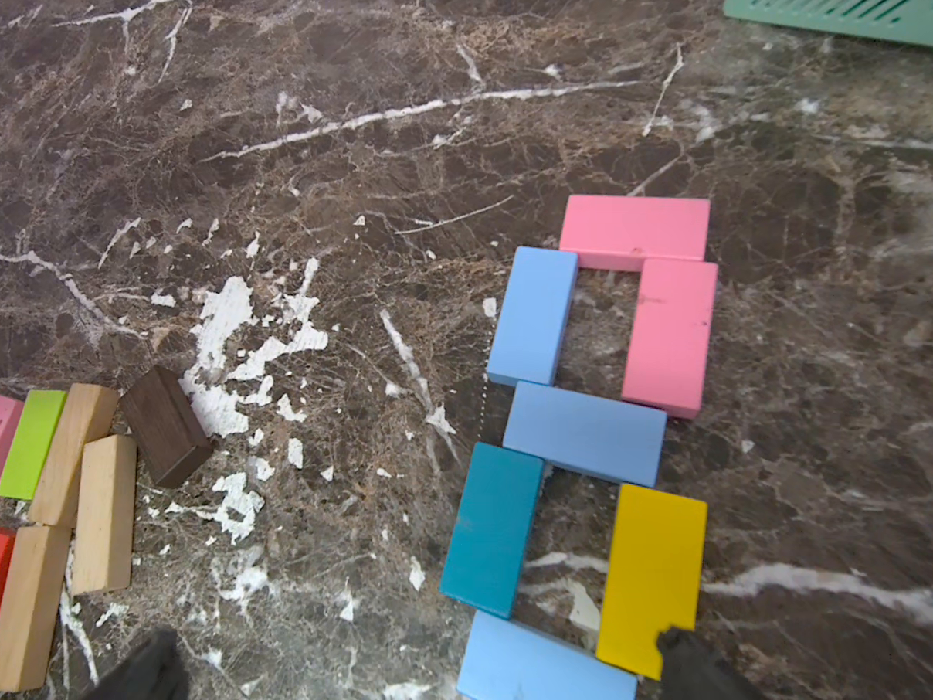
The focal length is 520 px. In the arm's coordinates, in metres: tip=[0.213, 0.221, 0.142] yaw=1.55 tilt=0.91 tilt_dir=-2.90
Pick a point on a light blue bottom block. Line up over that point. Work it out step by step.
Light blue bottom block: at (550, 691)
Spot straight below the gripper: (517, 631)
Gap right in the image ≈ 0.010 m
Gap up in the image ≈ -0.019 m
Image right, in the arm's axes = (cos(yaw), sin(yaw)) = (cos(1.55), sin(1.55)) = (0.021, 1.000)
Image up, in the arm's axes = (-sin(yaw), cos(yaw)) = (-1.000, 0.021)
Move = gap right × image right + gap up × image up = 0.010 × (0.021, 1.000) + (-0.019) × (-1.000, 0.021) = (0.019, 0.010) m
Target = tip + move = (0.213, 0.221) + (0.019, 0.010) = (0.232, 0.231) m
Length of the move = √(0.019² + 0.010²) = 0.021 m
Lined up already (within 0.02 m)? 0.021 ≥ 0.02, so no
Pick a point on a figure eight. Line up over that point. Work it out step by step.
Figure eight: at (585, 432)
Spot straight below the gripper: (517, 631)
Gap right in the image ≈ 0.034 m
Gap up in the image ≈ 0.069 m
Image right, in the arm's axes = (cos(yaw), sin(yaw)) = (cos(1.55), sin(1.55)) = (0.021, 1.000)
Image up, in the arm's axes = (-sin(yaw), cos(yaw)) = (-1.000, 0.021)
Move = gap right × image right + gap up × image up = 0.034 × (0.021, 1.000) + 0.069 × (-1.000, 0.021) = (-0.068, 0.035) m
Target = tip + move = (0.213, 0.221) + (-0.068, 0.035) = (0.145, 0.256) m
Length of the move = √((-0.068)² + 0.035²) = 0.076 m
Lined up already (within 0.02 m)? 0.076 ≥ 0.02, so no
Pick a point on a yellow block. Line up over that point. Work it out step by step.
Yellow block: at (654, 567)
Spot straight below the gripper: (517, 631)
Gap right in the image ≈ 0.052 m
Gap up in the image ≈ 0.020 m
Image right, in the arm's axes = (cos(yaw), sin(yaw)) = (cos(1.55), sin(1.55)) = (0.021, 1.000)
Image up, in the arm's axes = (-sin(yaw), cos(yaw)) = (-1.000, 0.021)
Move = gap right × image right + gap up × image up = 0.052 × (0.021, 1.000) + 0.020 × (-1.000, 0.021) = (-0.019, 0.052) m
Target = tip + move = (0.213, 0.221) + (-0.019, 0.052) = (0.194, 0.273) m
Length of the move = √((-0.019)² + 0.052²) = 0.055 m
Lined up already (within 0.02 m)? 0.055 ≥ 0.02, so no
